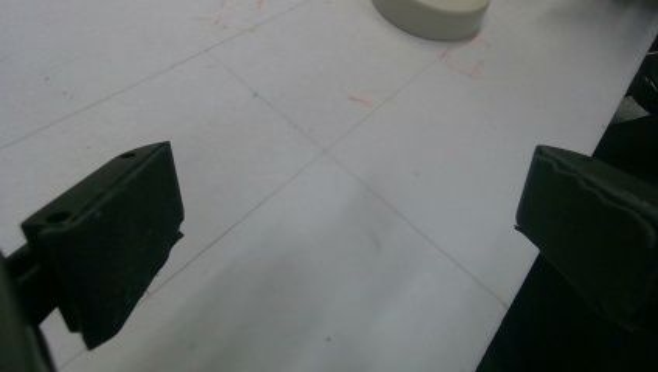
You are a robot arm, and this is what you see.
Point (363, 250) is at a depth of fourteen centimetres.
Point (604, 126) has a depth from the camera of twenty-one centimetres.
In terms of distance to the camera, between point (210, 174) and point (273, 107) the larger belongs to point (273, 107).
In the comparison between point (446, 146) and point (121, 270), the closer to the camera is point (121, 270).
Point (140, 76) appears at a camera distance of seventeen centimetres.
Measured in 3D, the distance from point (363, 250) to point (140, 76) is fourteen centimetres.
